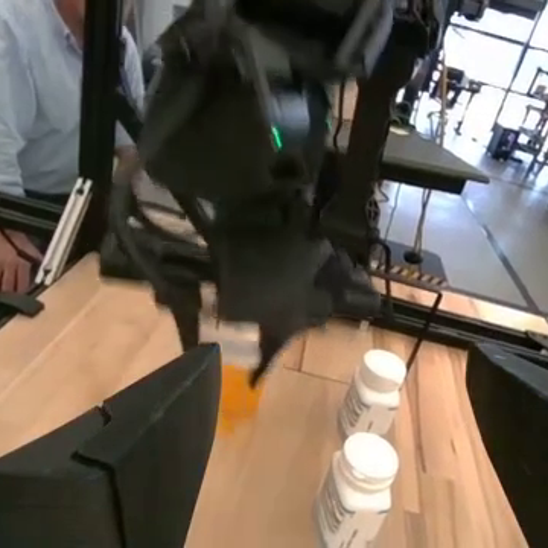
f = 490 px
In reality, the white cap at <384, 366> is 0.037 metres wide.
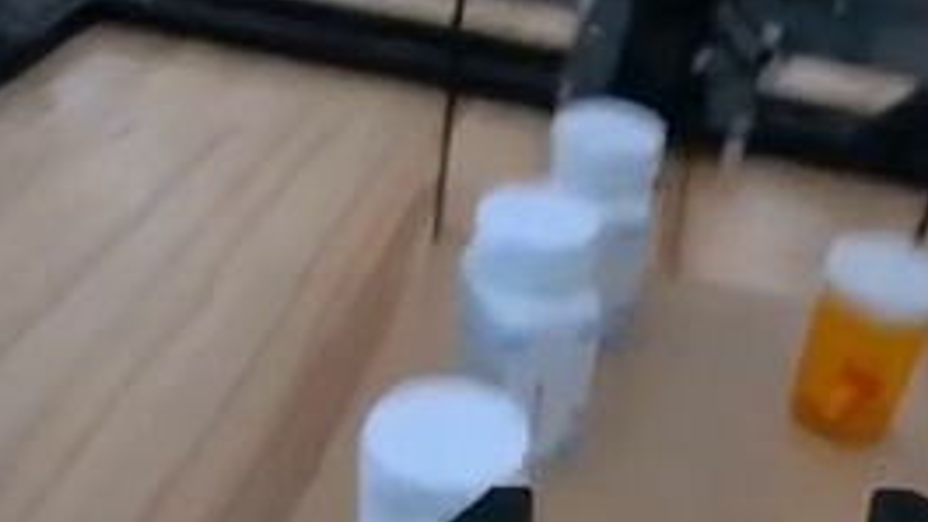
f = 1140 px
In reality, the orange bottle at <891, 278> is 0.040 metres wide.
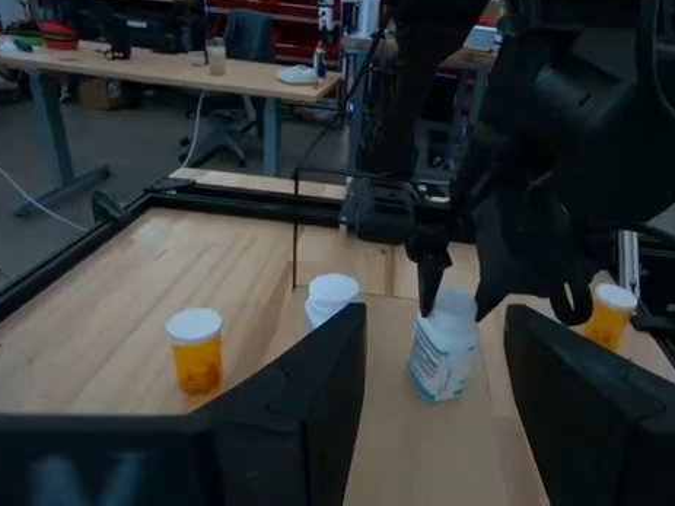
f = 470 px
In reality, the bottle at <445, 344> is 0.050 metres wide.
